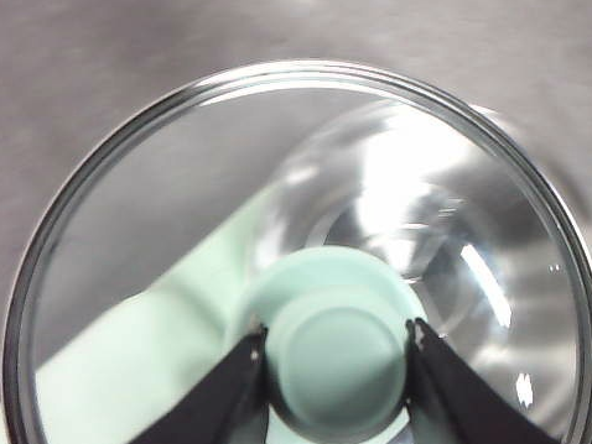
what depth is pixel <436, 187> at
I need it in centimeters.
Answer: Around 17.4 centimeters.
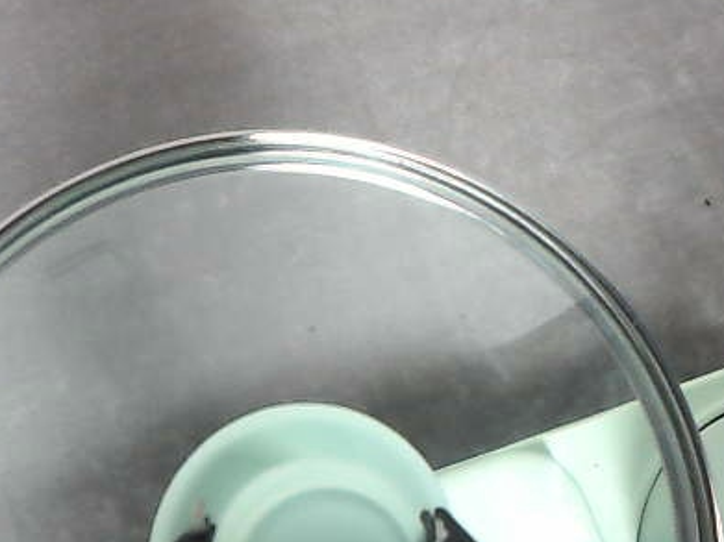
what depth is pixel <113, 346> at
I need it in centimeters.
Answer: Around 39.1 centimeters.
